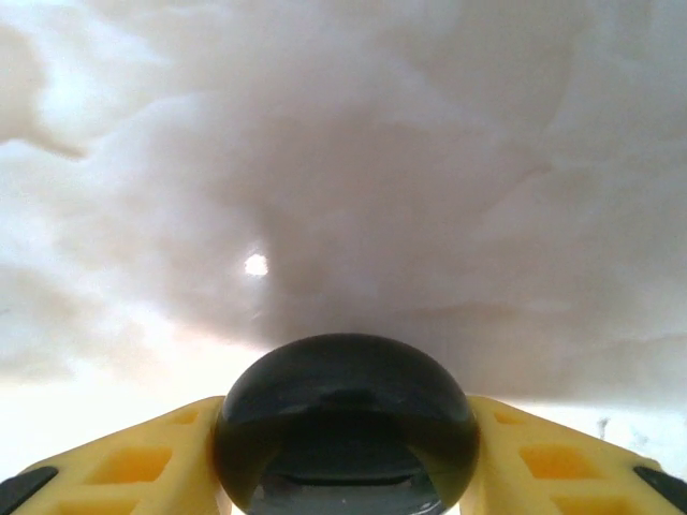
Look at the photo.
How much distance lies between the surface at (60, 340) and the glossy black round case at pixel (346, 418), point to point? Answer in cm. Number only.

9.8

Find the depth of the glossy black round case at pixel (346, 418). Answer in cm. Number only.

7.0

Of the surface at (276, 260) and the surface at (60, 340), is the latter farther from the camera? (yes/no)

yes

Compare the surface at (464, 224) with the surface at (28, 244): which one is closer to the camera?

surface at (464, 224)

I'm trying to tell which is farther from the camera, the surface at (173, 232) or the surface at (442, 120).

surface at (173, 232)

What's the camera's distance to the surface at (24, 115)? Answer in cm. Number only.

9.0

